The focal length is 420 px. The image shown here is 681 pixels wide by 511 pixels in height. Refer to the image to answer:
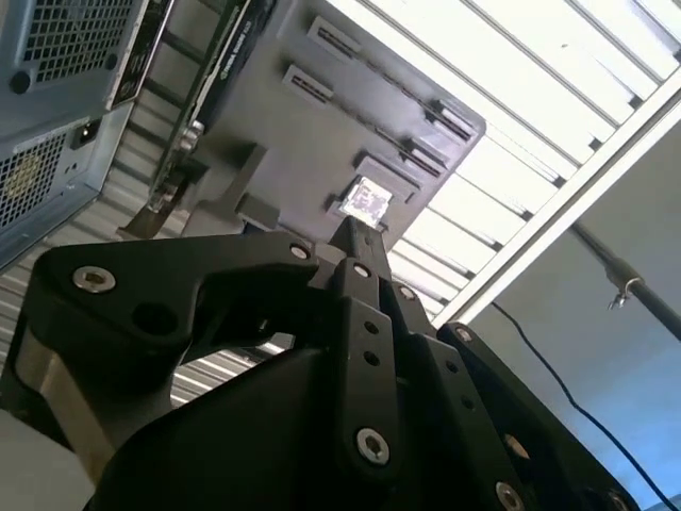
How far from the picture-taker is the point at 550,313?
1288 millimetres

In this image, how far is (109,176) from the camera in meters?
0.370

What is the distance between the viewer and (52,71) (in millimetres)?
203

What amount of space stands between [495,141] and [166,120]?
274 millimetres

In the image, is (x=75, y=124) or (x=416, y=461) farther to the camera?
(x=75, y=124)

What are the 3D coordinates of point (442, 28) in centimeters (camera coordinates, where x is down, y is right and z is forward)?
(-16.7, 7.5, 30.7)

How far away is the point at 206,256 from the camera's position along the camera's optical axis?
3.60 inches

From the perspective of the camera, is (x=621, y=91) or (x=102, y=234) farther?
(x=102, y=234)

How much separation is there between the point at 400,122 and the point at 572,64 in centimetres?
13.7

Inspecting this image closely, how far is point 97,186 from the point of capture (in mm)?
367

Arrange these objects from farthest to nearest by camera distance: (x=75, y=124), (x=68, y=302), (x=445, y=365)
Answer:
(x=75, y=124), (x=445, y=365), (x=68, y=302)

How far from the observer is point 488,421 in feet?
0.260

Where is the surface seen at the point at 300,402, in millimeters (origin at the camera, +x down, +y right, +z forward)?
(26, -7, 75)

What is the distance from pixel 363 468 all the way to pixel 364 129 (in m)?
0.311

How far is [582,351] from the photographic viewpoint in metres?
1.384

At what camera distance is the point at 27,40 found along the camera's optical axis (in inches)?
6.87

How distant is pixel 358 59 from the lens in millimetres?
311

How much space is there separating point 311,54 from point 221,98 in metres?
0.084

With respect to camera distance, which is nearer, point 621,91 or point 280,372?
point 280,372

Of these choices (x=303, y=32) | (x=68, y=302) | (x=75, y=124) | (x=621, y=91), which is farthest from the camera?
(x=621, y=91)

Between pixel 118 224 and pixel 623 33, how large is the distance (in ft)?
1.472

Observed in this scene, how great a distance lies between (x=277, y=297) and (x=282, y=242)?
1.5 centimetres

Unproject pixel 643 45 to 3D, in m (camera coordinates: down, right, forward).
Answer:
(-0.157, 0.227, 0.312)
